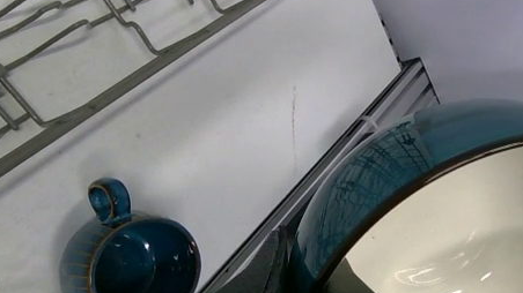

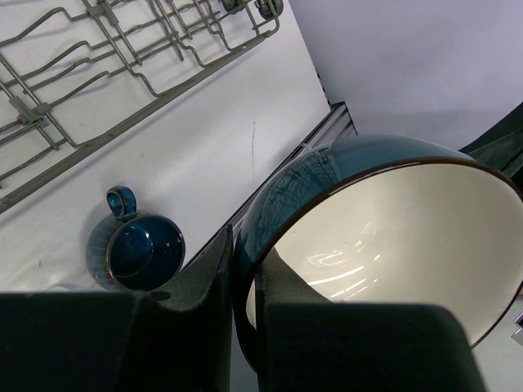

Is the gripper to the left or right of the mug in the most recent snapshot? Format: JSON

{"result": "right"}

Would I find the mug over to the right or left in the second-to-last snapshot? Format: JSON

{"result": "left"}

